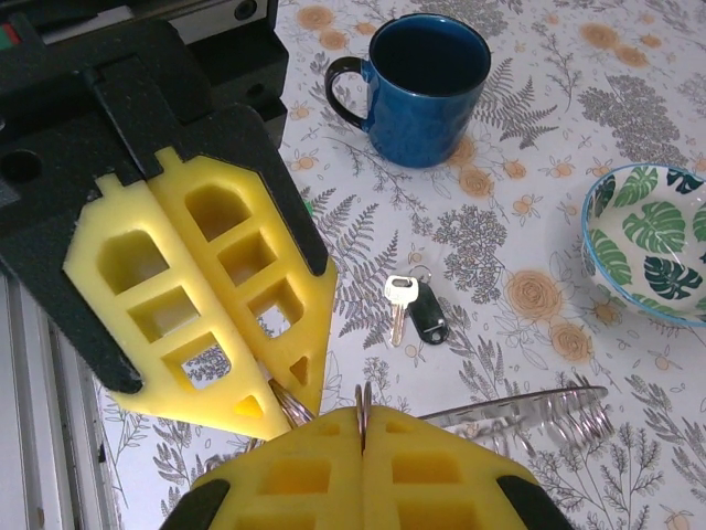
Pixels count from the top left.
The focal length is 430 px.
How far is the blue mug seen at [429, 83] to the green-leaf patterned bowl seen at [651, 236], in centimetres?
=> 21.6 centimeters
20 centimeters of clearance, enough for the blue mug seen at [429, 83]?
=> yep
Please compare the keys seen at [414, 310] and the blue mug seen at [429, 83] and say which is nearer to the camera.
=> the keys
